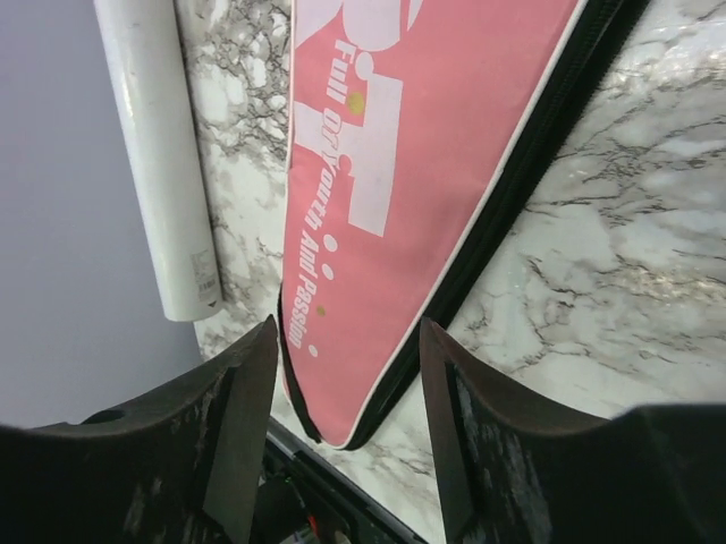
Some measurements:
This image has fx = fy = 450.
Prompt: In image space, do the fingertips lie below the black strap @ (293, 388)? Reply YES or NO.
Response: NO

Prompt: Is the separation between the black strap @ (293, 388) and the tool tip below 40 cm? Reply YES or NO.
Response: YES

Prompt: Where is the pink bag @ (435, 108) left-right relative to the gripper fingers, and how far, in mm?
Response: right: 39 mm

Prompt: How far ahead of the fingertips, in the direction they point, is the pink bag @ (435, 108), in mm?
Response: roughly 110 mm

